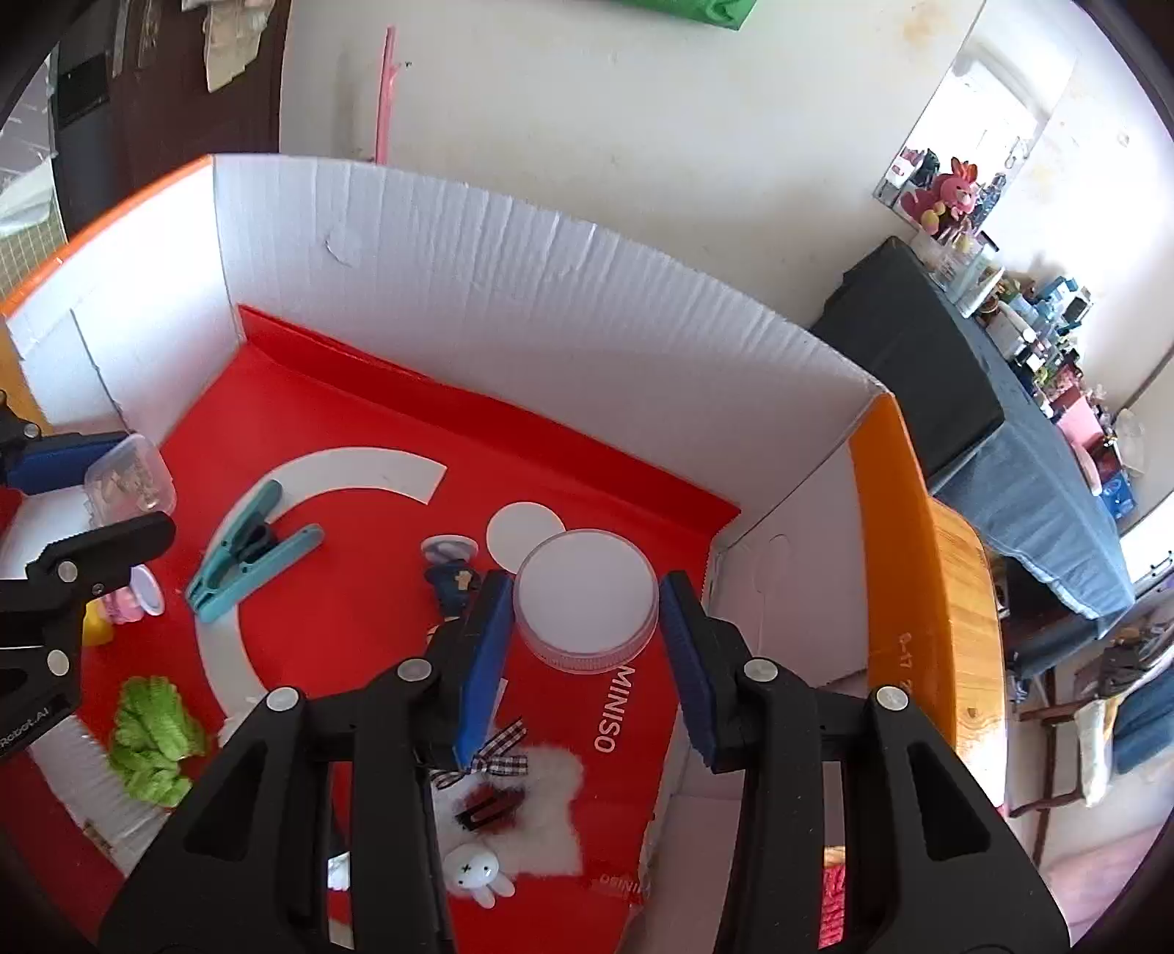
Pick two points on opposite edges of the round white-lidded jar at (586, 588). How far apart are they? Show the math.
True span ~ 4.0 cm
Endpoints: (586, 528), (586, 674)
Span in the image = 674 - 528 = 146 px
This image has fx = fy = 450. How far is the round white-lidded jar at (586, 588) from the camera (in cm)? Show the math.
Distance = focal length * true span / span in the image = 450 * 4.0 / 146 = 12.3 cm
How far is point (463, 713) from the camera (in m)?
0.071
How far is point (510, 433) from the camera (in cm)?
18.8
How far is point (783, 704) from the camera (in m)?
0.066
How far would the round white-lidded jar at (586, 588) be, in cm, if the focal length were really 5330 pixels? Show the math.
Distance = focal length * true span / span in the image = 5330 * 4.0 / 146 = 146.0 cm
